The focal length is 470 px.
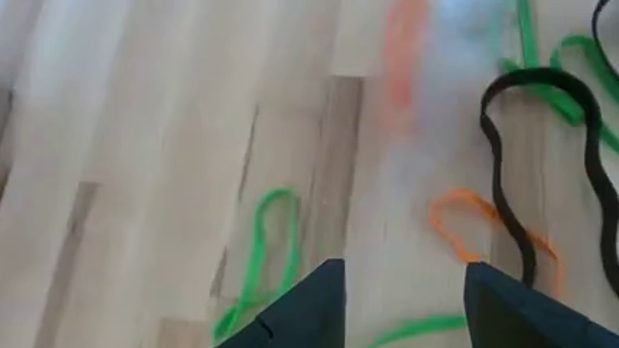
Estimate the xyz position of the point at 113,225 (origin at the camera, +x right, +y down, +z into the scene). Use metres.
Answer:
(-0.101, 0.028, 0.257)

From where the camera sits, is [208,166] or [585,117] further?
[208,166]

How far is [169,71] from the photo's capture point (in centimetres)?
27.9

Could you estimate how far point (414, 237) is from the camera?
0.708 feet

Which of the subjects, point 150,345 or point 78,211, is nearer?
point 150,345

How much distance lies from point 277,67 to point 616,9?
179 mm

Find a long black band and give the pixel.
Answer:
[602, 189]

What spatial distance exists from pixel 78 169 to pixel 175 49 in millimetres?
85

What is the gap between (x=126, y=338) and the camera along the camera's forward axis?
0.235 m

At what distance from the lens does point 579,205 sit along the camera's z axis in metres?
0.201

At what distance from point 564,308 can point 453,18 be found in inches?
8.13

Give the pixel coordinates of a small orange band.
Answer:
[466, 224]

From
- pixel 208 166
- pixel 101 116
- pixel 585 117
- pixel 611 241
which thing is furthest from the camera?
pixel 101 116

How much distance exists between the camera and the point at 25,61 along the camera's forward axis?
1.005 ft

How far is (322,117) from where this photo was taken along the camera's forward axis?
9.74 inches

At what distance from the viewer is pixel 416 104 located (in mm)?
237

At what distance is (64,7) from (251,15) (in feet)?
0.401

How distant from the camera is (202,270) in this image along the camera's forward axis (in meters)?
0.237

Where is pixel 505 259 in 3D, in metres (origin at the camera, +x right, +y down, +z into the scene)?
(0.089, 0.039, 0.202)
